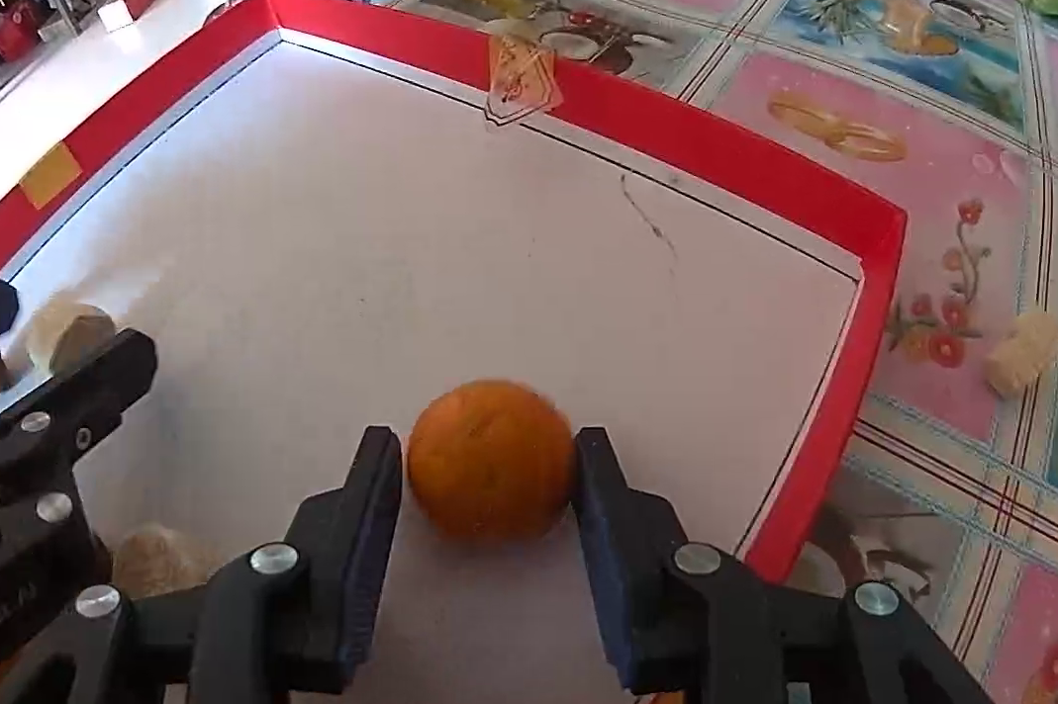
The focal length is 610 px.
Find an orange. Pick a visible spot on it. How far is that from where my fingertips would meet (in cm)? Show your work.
Where the fingertips would meet: pixel (490, 454), depth ≈ 12.9 cm
Orange: pixel (489, 449), depth ≈ 10.4 cm
Ahead = object depth - fingertip depth = 10.4 - 12.9 = -2.5 cm
Right of the fingertips ≈ 0.0 cm
Down from the fingertips ≈ -0.8 cm
Distance = √(ahead² + right² + down²) = √((-2.5)² + 0.0² + (-0.8)²) = 2.6 cm
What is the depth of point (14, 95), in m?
2.363
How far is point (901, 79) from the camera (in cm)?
19.6
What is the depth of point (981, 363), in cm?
12.5
